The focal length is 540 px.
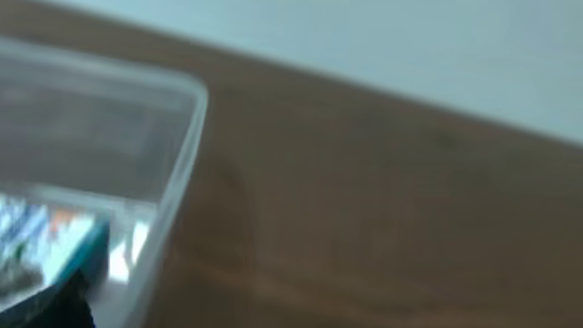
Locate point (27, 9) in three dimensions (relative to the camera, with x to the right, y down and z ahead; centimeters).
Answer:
(-28.7, -17.0, 60.9)

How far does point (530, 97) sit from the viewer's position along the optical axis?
0.580 metres

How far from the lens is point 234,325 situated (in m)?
0.319

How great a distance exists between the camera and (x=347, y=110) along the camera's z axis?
1.850 feet

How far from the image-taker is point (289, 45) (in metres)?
0.597

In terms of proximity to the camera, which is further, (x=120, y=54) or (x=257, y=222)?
(x=120, y=54)

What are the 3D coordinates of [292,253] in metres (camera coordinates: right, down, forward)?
(0.002, 0.061, 0.375)

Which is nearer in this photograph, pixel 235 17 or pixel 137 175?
pixel 137 175

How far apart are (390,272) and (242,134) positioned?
0.615 ft

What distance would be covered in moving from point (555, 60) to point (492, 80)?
0.069 meters

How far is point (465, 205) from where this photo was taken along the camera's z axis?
0.463 meters

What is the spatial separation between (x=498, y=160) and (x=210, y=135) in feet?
0.953

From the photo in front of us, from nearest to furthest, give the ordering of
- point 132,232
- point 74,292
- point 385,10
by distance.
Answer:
point 74,292
point 132,232
point 385,10

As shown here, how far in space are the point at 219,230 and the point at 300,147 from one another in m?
0.136

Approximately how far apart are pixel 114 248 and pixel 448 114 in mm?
402

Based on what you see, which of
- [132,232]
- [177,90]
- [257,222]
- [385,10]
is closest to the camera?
[177,90]

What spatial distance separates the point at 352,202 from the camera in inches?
17.20

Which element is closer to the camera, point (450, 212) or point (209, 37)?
point (450, 212)

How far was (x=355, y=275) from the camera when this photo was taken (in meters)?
0.370

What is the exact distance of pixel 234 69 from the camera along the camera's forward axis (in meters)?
0.592

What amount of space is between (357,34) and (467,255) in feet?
0.904

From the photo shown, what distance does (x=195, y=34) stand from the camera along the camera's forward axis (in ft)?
2.005

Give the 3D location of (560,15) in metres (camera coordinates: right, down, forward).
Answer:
(0.279, -0.153, 0.525)
